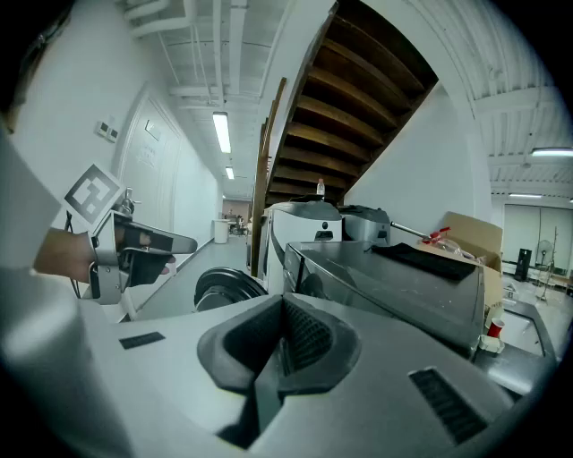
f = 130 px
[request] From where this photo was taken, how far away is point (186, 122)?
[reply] 5.1 feet
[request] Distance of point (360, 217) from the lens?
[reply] 3.9 feet
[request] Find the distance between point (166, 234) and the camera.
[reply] 0.5 feet
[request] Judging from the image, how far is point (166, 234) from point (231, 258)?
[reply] 9.1 feet
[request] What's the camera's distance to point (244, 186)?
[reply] 12.9 feet
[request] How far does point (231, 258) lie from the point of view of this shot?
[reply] 8.7 feet
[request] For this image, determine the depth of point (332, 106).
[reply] 3.3 feet
